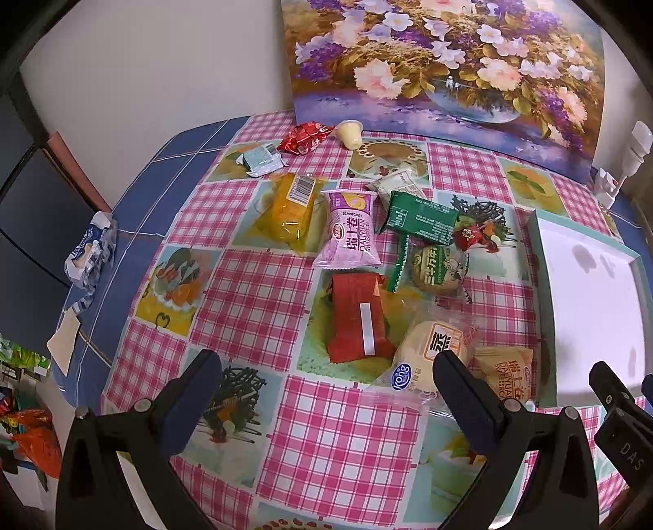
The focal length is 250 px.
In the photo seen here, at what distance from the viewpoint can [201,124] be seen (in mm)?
531

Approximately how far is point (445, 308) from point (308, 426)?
164 mm

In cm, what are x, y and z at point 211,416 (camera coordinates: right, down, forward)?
(-11.1, 13.3, 20.1)

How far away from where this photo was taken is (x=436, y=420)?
174 mm

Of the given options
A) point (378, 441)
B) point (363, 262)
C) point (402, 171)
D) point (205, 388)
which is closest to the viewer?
point (205, 388)

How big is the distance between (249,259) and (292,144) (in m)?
0.207

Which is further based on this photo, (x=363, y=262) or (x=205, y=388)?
(x=363, y=262)

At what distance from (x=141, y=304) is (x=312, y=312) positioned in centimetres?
24.6

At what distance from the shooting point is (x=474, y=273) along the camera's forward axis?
23.0 cm

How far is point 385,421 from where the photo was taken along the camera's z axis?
0.182 metres

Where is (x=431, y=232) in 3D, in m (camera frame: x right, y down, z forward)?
(0.105, -0.048, 0.231)

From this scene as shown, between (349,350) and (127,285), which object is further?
(127,285)

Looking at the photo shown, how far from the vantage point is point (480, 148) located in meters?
0.326

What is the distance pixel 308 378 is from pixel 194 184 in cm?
38.3

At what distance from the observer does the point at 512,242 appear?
9.38 inches

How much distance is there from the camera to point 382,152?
339mm

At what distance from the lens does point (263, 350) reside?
0.748 feet

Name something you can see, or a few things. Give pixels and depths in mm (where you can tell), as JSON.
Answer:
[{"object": "crumpled blue wrapper", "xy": [90, 253]}, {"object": "jelly cup", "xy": [350, 133], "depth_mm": 329}, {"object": "red pack", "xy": [359, 322], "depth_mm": 201}, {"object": "pale steamed-cake pack", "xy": [433, 355]}, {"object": "yellow pack", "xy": [290, 212], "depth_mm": 252}, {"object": "pink roll pack", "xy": [349, 232], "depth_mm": 232}]
